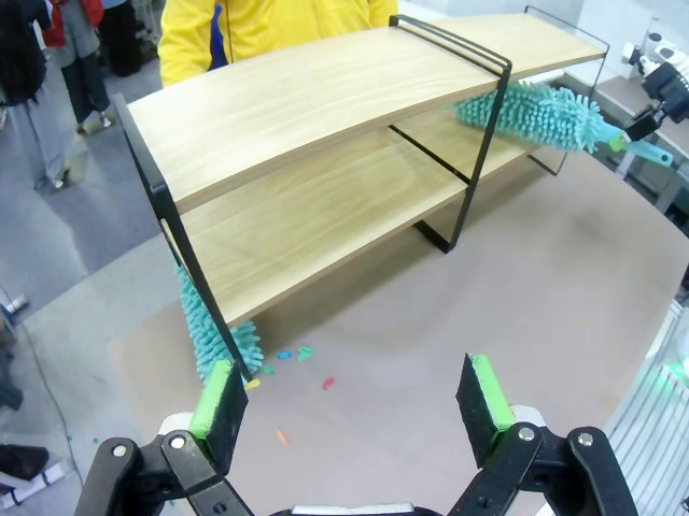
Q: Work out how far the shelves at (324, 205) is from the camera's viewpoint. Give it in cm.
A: 52.1 centimetres
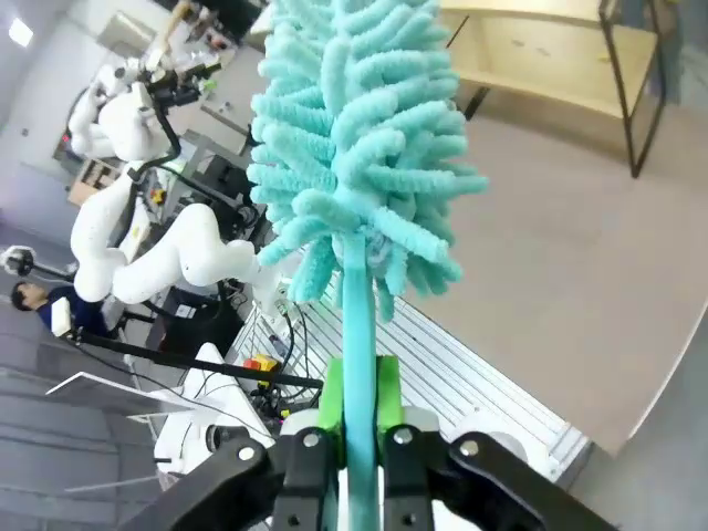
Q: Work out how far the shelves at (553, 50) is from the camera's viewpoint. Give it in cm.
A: 53.4 centimetres
